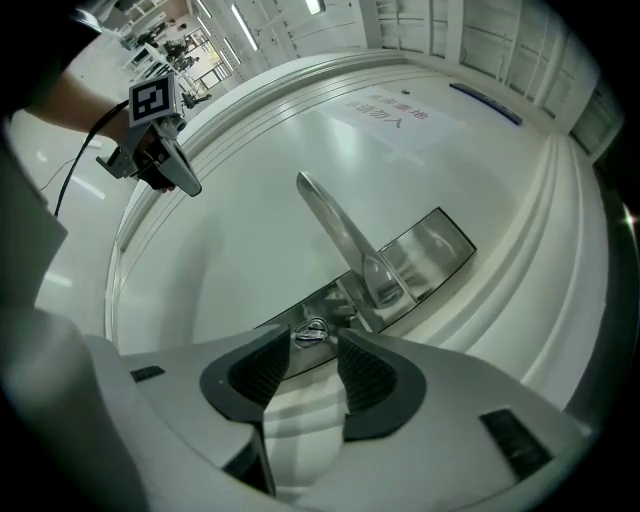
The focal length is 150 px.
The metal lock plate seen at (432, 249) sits 14.3 centimeters from the camera.
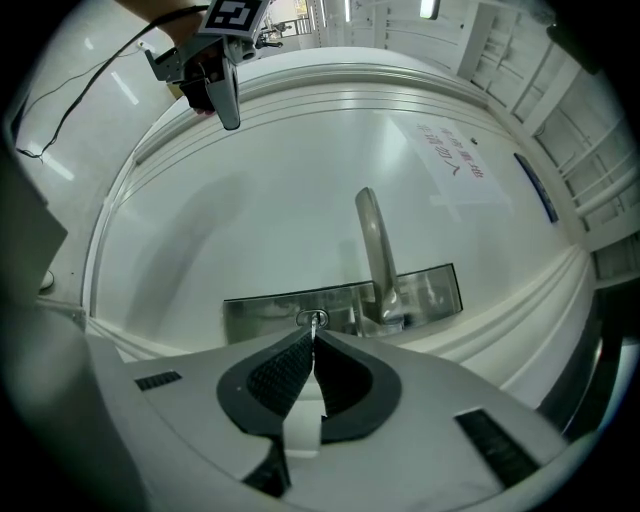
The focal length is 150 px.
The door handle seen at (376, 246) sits 12.8 centimeters from the camera.
